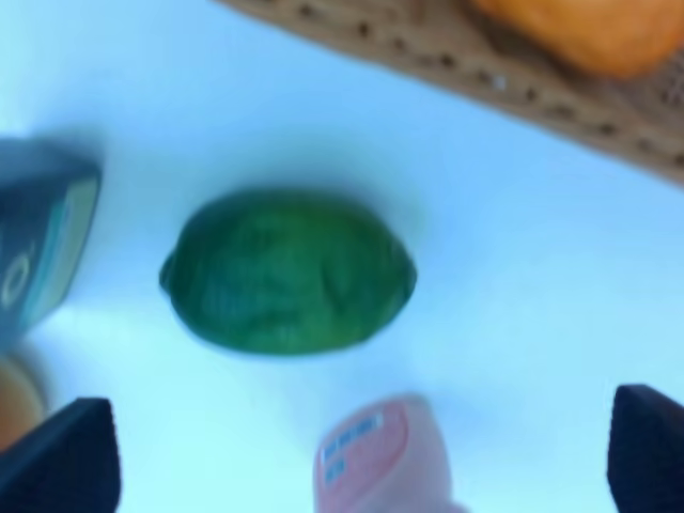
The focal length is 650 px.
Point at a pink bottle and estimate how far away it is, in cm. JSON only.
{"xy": [381, 464], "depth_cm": 23.9}
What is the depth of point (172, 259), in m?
0.216
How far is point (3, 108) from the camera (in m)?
0.239
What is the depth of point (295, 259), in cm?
20.1
